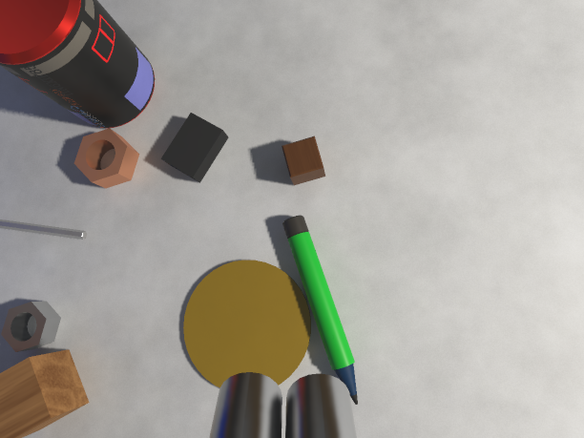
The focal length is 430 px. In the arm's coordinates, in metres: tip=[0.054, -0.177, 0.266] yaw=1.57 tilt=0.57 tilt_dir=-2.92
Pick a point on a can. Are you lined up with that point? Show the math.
Can: pixel (63, 47)
Spot straight below the gripper: (328, 332)
Gap right in the image ≈ -0.155 m
Gap up in the image ≈ 0.166 m
Image right, in the arm's axes = (cos(yaw), sin(yaw)) = (cos(1.57), sin(1.57)) = (0.001, 1.000)
Image up, in the arm's axes = (-sin(yaw), cos(yaw)) = (-1.000, 0.001)
Move = gap right * image right + gap up * image up = -0.155 * (0.001, 1.000) + 0.166 * (-1.000, 0.001) = (-0.166, -0.155) m
Goal = tip + move = (0.054, -0.177) + (-0.166, -0.155) = (-0.112, -0.332) m
Length of the move = sqrt((-0.166)^2 + (-0.155)^2) = 0.227 m
Lined up (within 0.02 m)? 0.227 >= 0.02, so no
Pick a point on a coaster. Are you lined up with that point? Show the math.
Coaster: pixel (247, 323)
Spot straight below the gripper: (328, 332)
Gap right in the image ≈ -0.059 m
Gap up in the image ≈ 0.004 m
Image right, in the arm's axes = (cos(yaw), sin(yaw)) = (cos(1.57), sin(1.57)) = (0.001, 1.000)
Image up, in the arm's axes = (-sin(yaw), cos(yaw)) = (-1.000, 0.001)
Move = gap right * image right + gap up * image up = -0.059 * (0.001, 1.000) + 0.004 * (-1.000, 0.001) = (-0.004, -0.059) m
Goal = tip + move = (0.054, -0.177) + (-0.004, -0.059) = (0.050, -0.236) m
Length of the move = sqrt((-0.004)^2 + (-0.059)^2) = 0.059 m
Lined up (within 0.02 m)? 0.059 >= 0.02, so no
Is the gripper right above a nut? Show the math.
Nut: pixel (94, 156)
Spot straight below the gripper: (328, 332)
Gap right in the image ≈ -0.187 m
Gap up in the image ≈ 0.129 m
Image right, in the arm's axes = (cos(yaw), sin(yaw)) = (cos(1.57), sin(1.57)) = (0.001, 1.000)
Image up, in the arm's axes = (-sin(yaw), cos(yaw)) = (-1.000, 0.001)
Move = gap right * image right + gap up * image up = -0.187 * (0.001, 1.000) + 0.129 * (-1.000, 0.001) = (-0.129, -0.187) m
Goal = tip + move = (0.054, -0.177) + (-0.129, -0.187) = (-0.075, -0.364) m
Length of the move = sqrt((-0.129)^2 + (-0.187)^2) = 0.227 m
Lined up (within 0.02 m)? 0.227 >= 0.02, so no
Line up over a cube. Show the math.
Cube: pixel (31, 395)
Spot straight below the gripper: (328, 332)
Gap right in the image ≈ -0.191 m
Gap up in the image ≈ -0.044 m
Image right, in the arm's axes = (cos(yaw), sin(yaw)) = (cos(1.57), sin(1.57)) = (0.001, 1.000)
Image up, in the arm's axes = (-sin(yaw), cos(yaw)) = (-1.000, 0.001)
Move = gap right * image right + gap up * image up = -0.191 * (0.001, 1.000) + (-0.044) * (-1.000, 0.001) = (0.044, -0.191) m
Goal = tip + move = (0.054, -0.177) + (0.044, -0.191) = (0.098, -0.368) m
Length of the move = sqrt(0.044^2 + (-0.191)^2) = 0.196 m
Lined up before moving (within 0.02 m)? 0.196 >= 0.02, so no
